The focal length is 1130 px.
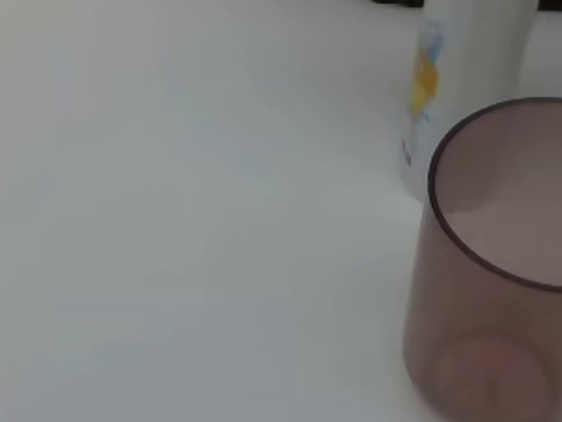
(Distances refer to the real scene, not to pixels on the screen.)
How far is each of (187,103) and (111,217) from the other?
68 millimetres

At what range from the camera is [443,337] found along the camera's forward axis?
14.15 inches

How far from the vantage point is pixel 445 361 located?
0.36 meters

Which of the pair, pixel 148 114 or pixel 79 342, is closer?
pixel 79 342

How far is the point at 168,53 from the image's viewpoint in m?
0.50

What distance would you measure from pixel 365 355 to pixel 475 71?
4.24 inches

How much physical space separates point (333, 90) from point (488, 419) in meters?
0.17

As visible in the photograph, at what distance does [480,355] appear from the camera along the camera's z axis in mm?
352

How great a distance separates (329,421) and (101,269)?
10.5 centimetres

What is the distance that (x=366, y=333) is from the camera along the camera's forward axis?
0.41 meters

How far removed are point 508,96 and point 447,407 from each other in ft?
0.41

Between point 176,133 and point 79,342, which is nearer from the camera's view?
point 79,342

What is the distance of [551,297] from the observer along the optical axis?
32.0cm

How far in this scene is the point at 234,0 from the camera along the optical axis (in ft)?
1.72

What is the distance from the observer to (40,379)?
39.5cm

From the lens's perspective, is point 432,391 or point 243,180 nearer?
point 432,391

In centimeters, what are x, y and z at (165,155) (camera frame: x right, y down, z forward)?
(-4.7, -2.3, 46.3)

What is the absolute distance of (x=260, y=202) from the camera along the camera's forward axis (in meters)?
0.45

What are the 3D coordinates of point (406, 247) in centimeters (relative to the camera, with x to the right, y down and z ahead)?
(4.7, 1.4, 43.7)

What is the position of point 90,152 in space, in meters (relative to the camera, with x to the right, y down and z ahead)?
(-0.078, -0.024, 0.464)

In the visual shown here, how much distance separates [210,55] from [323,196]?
0.306 ft
